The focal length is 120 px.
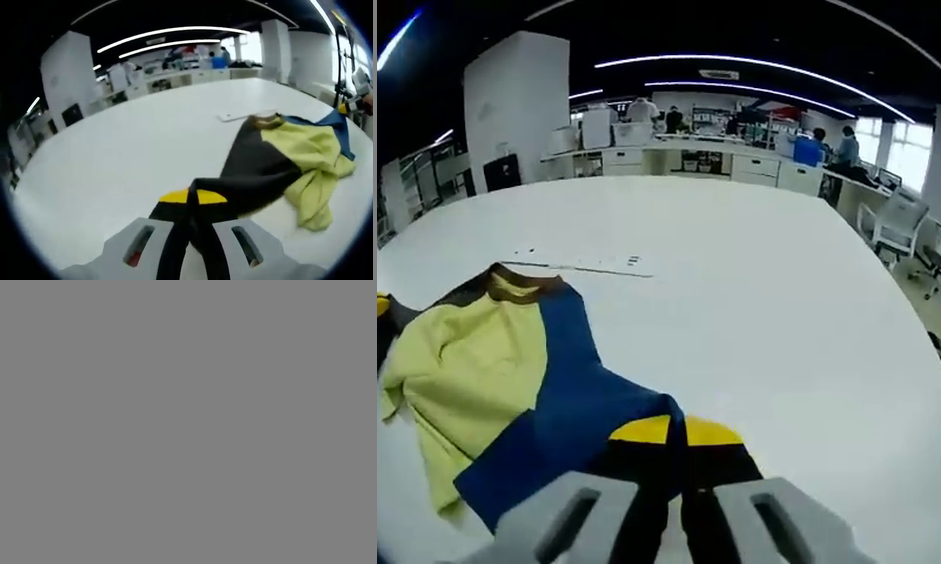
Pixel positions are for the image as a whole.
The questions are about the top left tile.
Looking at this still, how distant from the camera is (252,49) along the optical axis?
3.737 m

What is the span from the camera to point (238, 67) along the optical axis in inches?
86.91

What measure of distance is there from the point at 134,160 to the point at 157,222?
0.707 ft

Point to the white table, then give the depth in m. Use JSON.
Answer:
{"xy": [116, 169], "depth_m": 0.228}

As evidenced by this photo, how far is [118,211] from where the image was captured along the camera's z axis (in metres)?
0.146

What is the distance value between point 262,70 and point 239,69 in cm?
50.3

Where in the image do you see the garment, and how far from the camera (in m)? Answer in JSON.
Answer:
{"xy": [274, 166], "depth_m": 0.157}

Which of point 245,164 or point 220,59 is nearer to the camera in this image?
point 245,164

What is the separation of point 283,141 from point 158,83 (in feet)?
15.363

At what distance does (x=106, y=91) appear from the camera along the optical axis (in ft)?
5.626

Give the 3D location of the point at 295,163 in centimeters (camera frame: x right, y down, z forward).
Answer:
(17.6, 4.5, 15.2)

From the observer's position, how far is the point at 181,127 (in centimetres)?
33.8

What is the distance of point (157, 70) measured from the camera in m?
5.075

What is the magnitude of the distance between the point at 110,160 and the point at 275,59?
4650mm

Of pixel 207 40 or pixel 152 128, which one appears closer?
pixel 152 128

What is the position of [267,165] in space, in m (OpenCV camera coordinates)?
(0.119, 0.044, 0.163)

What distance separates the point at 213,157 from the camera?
0.740 feet

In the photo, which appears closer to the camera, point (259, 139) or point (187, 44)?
point (259, 139)

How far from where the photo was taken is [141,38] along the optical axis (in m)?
3.825
